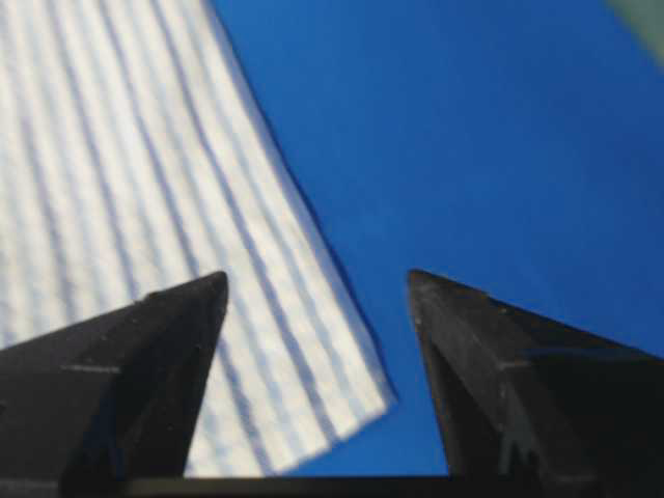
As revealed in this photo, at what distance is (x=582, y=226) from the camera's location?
298 mm

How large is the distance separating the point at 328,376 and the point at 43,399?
195 mm

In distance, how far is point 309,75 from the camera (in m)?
0.341

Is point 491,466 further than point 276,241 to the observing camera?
No

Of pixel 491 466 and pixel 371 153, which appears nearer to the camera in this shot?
pixel 491 466

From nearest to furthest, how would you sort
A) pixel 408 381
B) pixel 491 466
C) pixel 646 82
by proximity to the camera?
pixel 491 466 → pixel 408 381 → pixel 646 82

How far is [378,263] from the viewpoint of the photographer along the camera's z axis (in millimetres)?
290

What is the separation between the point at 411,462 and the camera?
0.252 metres

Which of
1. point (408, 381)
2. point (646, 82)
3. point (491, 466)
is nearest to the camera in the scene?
point (491, 466)

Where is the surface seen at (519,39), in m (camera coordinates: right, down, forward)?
(0.100, -0.115, 0.353)

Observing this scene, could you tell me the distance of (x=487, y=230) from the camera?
297mm

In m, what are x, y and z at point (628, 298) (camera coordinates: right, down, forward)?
(0.126, 0.016, 0.282)

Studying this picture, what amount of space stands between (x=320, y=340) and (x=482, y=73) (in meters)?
0.166

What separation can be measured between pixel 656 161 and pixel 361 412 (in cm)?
18.3

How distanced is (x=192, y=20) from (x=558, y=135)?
0.196m

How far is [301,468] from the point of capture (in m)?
0.252

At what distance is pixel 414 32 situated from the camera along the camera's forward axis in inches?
13.99

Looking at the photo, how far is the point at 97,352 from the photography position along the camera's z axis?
92mm

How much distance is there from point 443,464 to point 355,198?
12.1cm

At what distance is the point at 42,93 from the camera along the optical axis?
0.333 metres

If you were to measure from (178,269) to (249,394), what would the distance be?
0.208 ft

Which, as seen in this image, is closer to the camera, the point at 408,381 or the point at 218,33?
the point at 408,381

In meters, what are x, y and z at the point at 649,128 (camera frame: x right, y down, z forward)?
(0.155, -0.063, 0.324)
